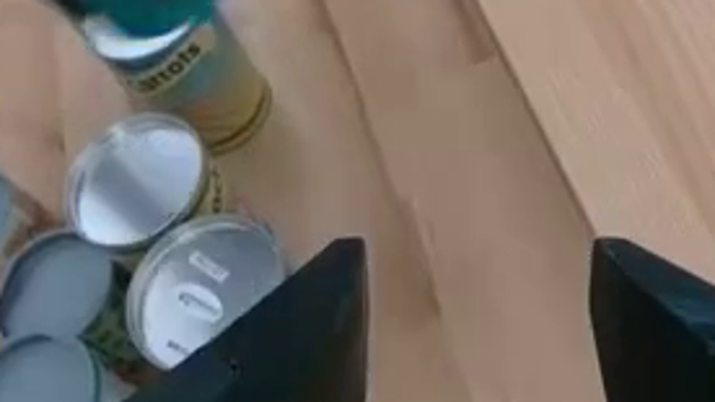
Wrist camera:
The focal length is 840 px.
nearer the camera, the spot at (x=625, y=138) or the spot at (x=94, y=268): spot at (x=625, y=138)
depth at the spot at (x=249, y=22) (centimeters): 54.9
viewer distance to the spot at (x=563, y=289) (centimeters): 40.9
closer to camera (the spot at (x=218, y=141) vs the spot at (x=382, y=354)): spot at (x=382, y=354)
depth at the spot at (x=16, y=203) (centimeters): 44.8
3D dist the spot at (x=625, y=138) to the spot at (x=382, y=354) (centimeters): 18.8
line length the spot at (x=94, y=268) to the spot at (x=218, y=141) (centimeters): 11.0
